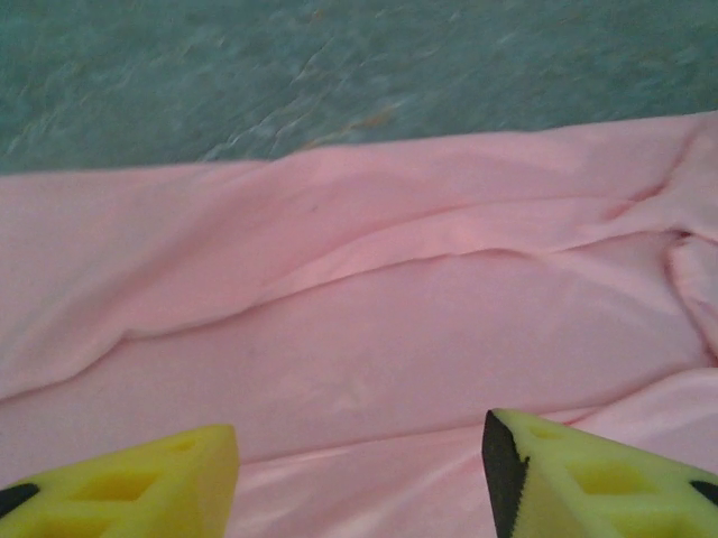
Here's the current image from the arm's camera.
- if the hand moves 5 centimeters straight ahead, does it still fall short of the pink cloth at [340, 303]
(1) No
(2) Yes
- 2
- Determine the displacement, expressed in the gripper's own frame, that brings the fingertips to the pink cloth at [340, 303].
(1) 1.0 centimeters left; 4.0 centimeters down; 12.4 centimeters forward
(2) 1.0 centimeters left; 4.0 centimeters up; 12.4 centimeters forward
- 1
